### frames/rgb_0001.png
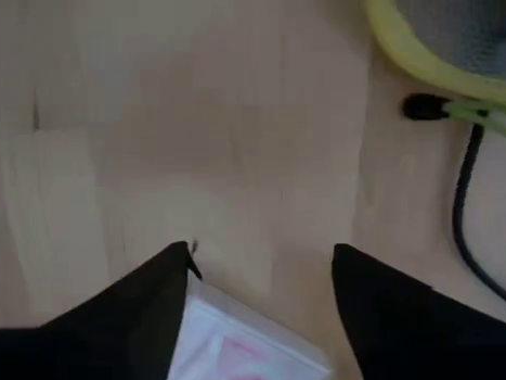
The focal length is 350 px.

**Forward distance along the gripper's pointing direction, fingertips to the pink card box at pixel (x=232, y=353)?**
~3.3 centimeters.

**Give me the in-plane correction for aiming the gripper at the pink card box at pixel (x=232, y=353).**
0.9 centimeters to the left / 7.1 centimeters down.

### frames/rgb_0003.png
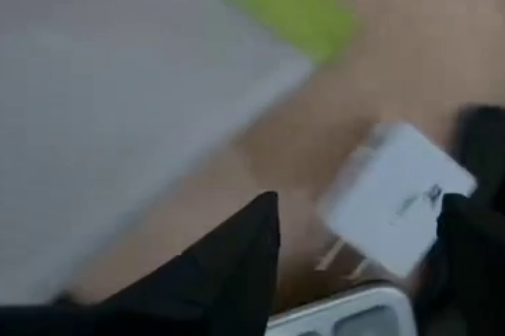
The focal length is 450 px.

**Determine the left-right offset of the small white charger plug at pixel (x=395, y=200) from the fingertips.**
1.7 centimeters to the right.

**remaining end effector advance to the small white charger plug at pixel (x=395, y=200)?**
~3.7 centimeters.

